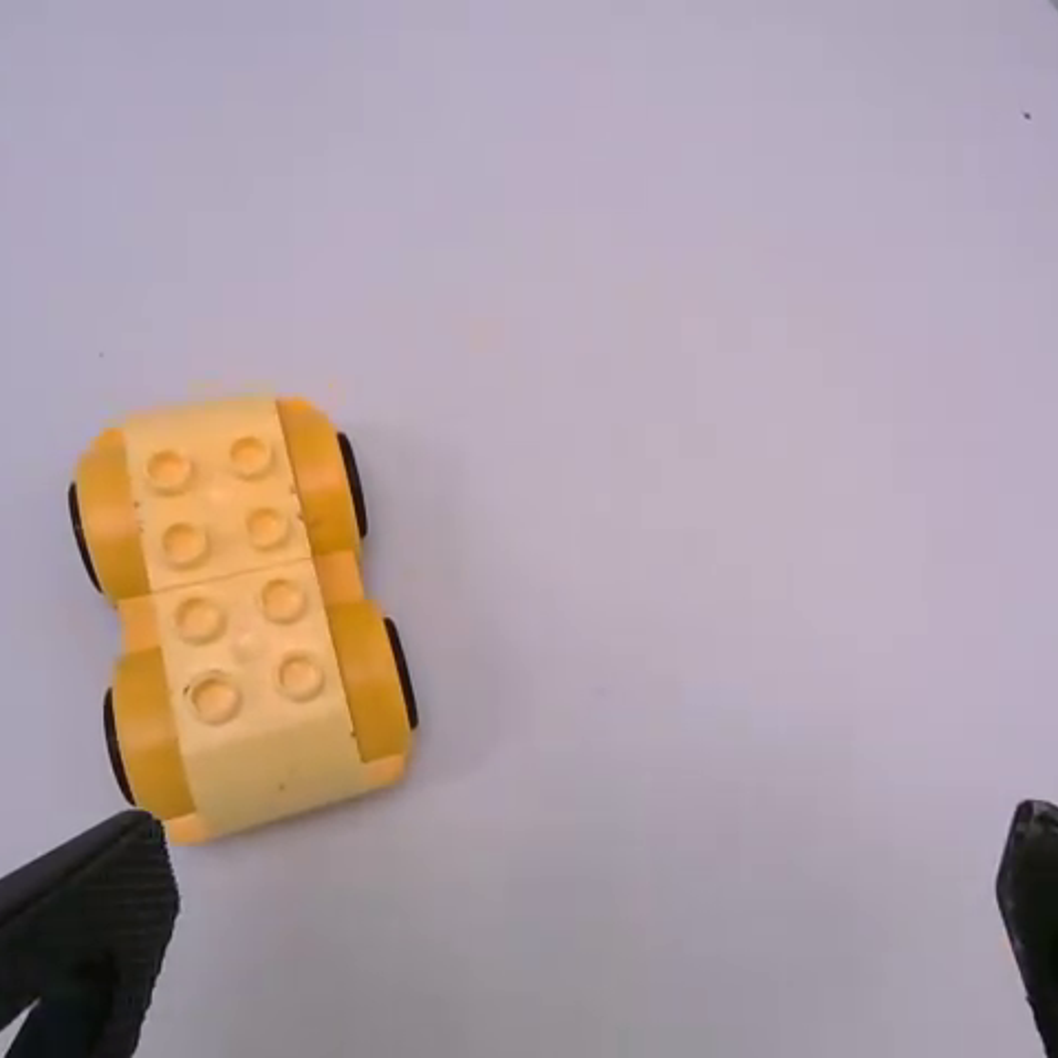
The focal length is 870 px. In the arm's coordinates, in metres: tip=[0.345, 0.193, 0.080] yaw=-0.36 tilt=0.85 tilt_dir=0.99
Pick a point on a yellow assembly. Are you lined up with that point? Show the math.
Yellow assembly: at (258, 699)
Where the gripper would land if lowered vertically: (465, 867)
Offset right in the image ≈ -0.046 m
Offset up in the image ≈ 0.030 m
Image right, in the arm's axes = (cos(yaw), sin(yaw)) = (cos(-0.36), sin(-0.36)) = (0.936, -0.352)
Image up, in the arm's axes = (-sin(yaw), cos(yaw)) = (0.352, 0.936)
Move = offset right × image right + offset up × image up = -0.046 × (0.936, -0.352) + 0.030 × (0.352, 0.936) = (-0.032, 0.044) m
New position = tip + move = (0.345, 0.193) + (-0.032, 0.044) = (0.313, 0.237) m
Length of the move = √((-0.032)² + 0.044²) = 0.054 m
Lined up (within 0.02 m)? 0.054 ≥ 0.02, so no
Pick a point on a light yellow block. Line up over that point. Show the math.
Light yellow block: at (210, 468)
Where the gripper would land if lowered vertically: (465, 867)
Offset right in the image ≈ -0.061 m
Offset up in the image ≈ 0.077 m
Image right, in the arm's axes = (cos(yaw), sin(yaw)) = (cos(-0.36), sin(-0.36)) = (0.936, -0.352)
Image up, in the arm's axes = (-sin(yaw), cos(yaw)) = (0.352, 0.936)
Move = offset right × image right + offset up × image up = -0.061 × (0.936, -0.352) + 0.077 × (0.352, 0.936) = (-0.030, 0.094) m
New position = tip + move = (0.345, 0.193) + (-0.030, 0.094) = (0.315, 0.287) m
Length of the move = √((-0.030)² + 0.094²) = 0.099 m
Lined up before moving (within 0.02 m)? 0.099 ≥ 0.02, so no
